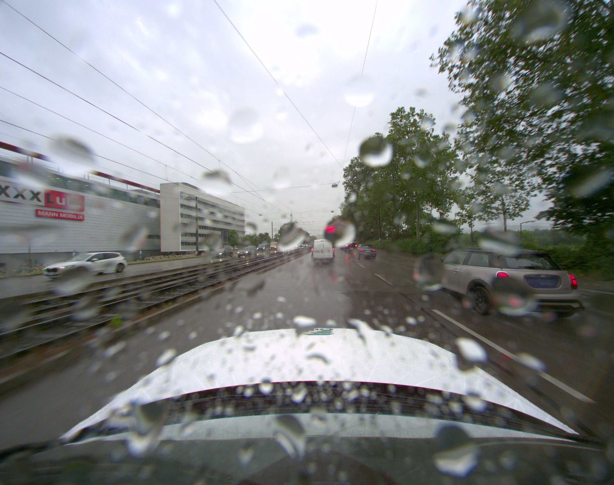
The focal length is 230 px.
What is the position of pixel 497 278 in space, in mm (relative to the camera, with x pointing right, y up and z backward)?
(3597, -717, -4436)

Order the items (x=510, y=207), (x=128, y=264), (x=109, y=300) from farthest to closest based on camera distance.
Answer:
(x=128, y=264), (x=510, y=207), (x=109, y=300)

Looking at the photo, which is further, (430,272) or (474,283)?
(430,272)

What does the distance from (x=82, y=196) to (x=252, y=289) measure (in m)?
89.1

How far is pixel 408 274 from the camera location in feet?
36.5

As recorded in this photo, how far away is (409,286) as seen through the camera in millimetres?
8172

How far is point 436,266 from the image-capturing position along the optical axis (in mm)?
6834

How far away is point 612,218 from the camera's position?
795cm

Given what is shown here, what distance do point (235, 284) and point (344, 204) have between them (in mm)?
54204

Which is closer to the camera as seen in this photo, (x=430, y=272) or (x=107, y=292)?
(x=430, y=272)

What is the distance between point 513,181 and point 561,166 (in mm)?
3152

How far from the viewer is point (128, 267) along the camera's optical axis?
58.2 ft

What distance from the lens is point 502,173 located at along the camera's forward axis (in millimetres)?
12368

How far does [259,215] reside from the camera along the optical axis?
52048 mm

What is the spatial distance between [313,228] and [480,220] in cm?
1117

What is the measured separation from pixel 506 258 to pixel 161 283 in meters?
12.9

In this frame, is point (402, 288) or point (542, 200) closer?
point (402, 288)

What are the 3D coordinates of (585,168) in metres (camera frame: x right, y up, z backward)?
(9.38, 2.45, -7.87)

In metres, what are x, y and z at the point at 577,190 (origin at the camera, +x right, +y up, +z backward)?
(9.44, 1.77, -8.14)

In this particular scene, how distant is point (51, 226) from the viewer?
59491mm

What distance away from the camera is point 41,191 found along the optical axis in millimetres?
57286

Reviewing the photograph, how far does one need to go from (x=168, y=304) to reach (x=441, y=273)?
7.72m

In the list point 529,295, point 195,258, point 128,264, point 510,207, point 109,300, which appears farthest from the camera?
point 195,258
